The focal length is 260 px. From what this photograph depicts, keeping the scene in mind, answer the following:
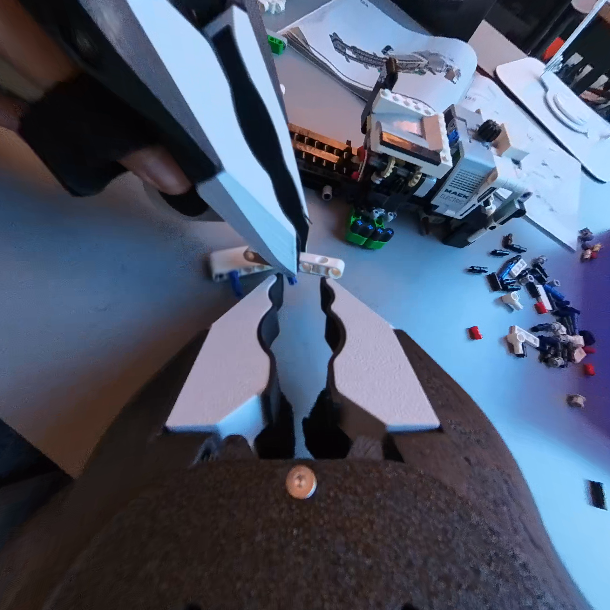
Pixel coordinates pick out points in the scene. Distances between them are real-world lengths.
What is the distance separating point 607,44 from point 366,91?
1.738 metres

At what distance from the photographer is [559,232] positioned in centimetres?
27.5

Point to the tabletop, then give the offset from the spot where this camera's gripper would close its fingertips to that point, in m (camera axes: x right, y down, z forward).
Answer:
[99,264], offset (-0.111, -0.007, -0.013)

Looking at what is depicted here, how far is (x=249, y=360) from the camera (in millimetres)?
81

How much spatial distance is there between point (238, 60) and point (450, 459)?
0.142 metres

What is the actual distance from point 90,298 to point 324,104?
250 mm

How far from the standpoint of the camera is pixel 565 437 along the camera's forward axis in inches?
7.39

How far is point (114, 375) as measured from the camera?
4.91 inches

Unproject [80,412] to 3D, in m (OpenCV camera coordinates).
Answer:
(-0.102, 0.049, 0.116)

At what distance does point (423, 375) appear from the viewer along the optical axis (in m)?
0.076

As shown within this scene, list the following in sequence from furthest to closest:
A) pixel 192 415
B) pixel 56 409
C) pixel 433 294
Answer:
1. pixel 433 294
2. pixel 56 409
3. pixel 192 415

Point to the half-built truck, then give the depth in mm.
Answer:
(429,165), 156 mm

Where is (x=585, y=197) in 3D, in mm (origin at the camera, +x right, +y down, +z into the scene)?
(353, -135, 323)

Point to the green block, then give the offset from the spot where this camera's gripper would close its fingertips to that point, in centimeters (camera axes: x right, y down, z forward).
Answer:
[357, 239], offset (3.9, -3.2, 3.3)

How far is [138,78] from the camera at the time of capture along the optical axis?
0.202ft

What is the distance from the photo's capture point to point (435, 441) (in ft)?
0.198

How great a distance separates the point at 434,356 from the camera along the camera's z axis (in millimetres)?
180

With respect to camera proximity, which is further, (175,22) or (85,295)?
(85,295)

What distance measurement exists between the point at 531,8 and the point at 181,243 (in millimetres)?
1451

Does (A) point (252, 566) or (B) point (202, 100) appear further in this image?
(B) point (202, 100)
